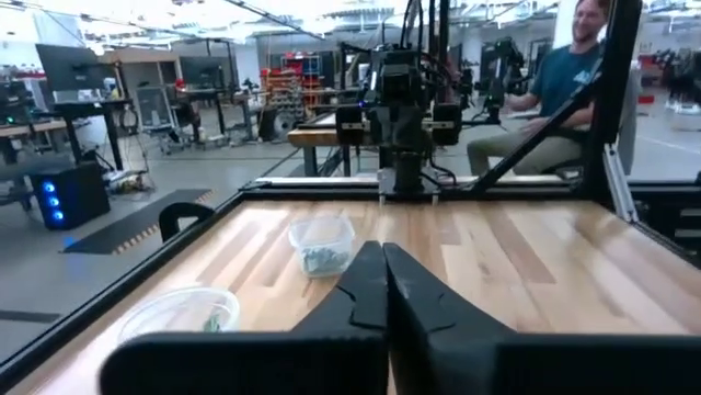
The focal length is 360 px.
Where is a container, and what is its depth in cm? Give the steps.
Location: (326, 257)
Edges: (297, 250), (352, 242)
Apparent span = sqrt((352 - 297)^2 + (250 - 242)^2) = 56 px
Real span ≈ 7.3 cm
Distance = focal length * real span / apparent span = 360 * 7.3 / 56 = 46.9 cm
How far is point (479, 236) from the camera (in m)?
0.58
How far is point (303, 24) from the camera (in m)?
4.35
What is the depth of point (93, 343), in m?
0.36
